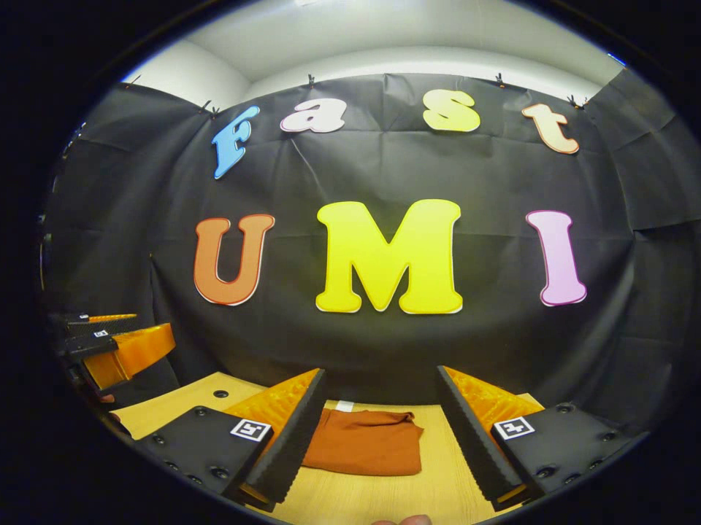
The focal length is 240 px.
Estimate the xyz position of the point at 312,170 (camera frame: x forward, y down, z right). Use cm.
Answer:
(63.4, -30.6, -11.9)

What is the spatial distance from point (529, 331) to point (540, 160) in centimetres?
61.1

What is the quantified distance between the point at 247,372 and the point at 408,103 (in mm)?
1183

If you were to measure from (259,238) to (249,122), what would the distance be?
0.59 metres

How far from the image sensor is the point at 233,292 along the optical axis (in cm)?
62.1

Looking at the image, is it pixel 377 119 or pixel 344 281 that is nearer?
pixel 344 281

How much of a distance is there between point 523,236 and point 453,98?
621 mm

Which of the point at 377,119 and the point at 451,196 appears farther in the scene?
the point at 377,119

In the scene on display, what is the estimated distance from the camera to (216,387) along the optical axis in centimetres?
60.9

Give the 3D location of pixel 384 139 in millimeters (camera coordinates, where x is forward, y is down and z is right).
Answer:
(625, -431, 91)

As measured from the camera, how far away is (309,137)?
646 mm

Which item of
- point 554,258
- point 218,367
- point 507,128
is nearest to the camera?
point 554,258

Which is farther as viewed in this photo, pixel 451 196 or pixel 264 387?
pixel 264 387

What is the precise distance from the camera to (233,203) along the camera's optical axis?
0.65m

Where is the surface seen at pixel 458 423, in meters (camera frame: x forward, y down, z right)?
(0.075, 0.085, 0.046)

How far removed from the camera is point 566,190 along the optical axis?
0.46 meters

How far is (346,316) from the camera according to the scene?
0.56 m

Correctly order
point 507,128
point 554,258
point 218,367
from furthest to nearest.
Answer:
point 218,367
point 507,128
point 554,258

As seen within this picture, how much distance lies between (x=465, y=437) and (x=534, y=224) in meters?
0.65

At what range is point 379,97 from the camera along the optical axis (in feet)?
2.14

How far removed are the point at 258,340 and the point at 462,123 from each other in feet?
3.27

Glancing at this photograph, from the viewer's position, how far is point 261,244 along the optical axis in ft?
2.03

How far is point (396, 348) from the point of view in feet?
1.72
